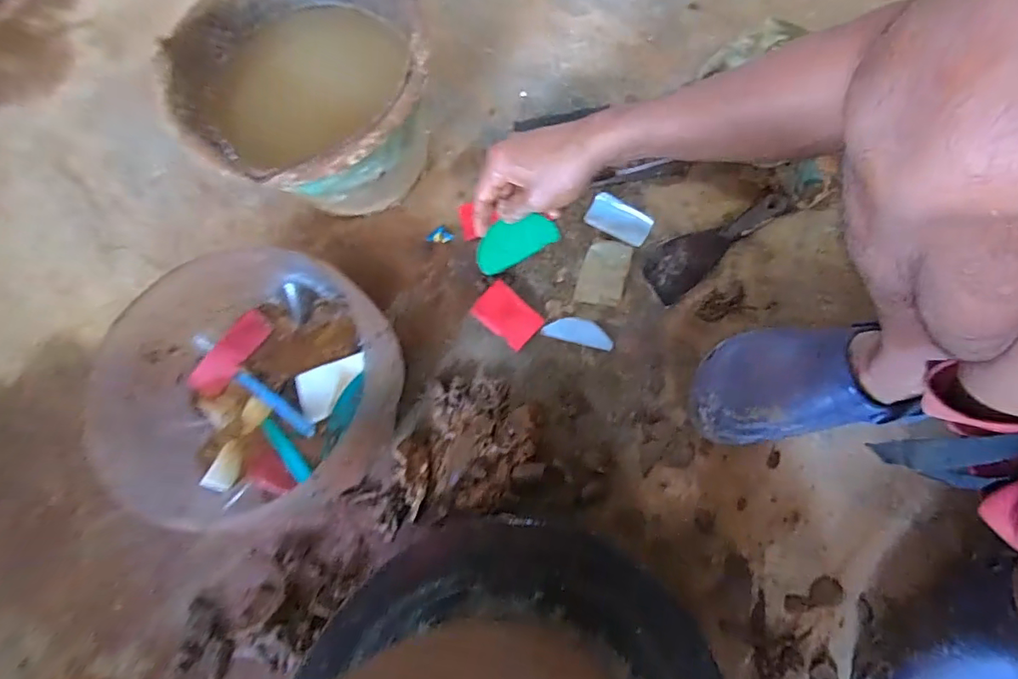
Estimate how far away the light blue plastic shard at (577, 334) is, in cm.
57.4
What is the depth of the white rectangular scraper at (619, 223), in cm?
61.2
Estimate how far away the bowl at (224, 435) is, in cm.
50.2
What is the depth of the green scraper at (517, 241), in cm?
51.7
